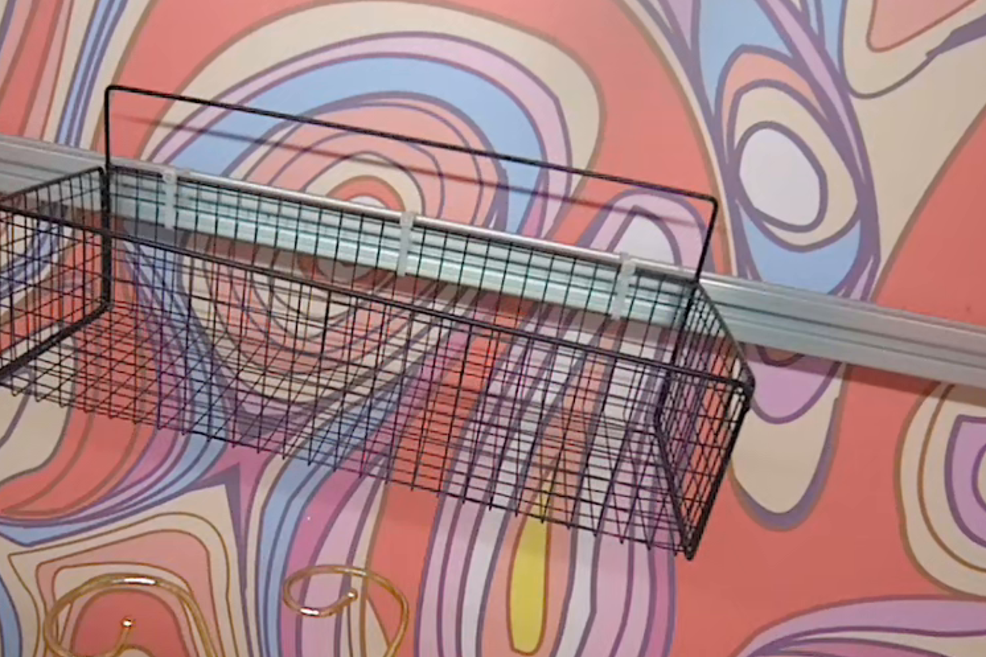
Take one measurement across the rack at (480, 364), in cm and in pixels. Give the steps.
Actual span: about 21.8 cm
Opposite edges: (323, 462), (401, 136)
Span in pixels = sqrt((401 - 323)^2 + (462 - 136)^2) = 335 px
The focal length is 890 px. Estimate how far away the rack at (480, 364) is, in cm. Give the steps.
Distance = focal length * actual span / span in pixels = 890 * 21.8 / 335 = 57.9 cm
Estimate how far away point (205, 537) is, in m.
0.682
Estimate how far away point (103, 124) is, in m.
0.592
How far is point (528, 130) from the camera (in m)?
0.558
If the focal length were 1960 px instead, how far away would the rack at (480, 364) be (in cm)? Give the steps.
Distance = focal length * actual span / span in pixels = 1960 * 21.8 / 335 = 127.5 cm
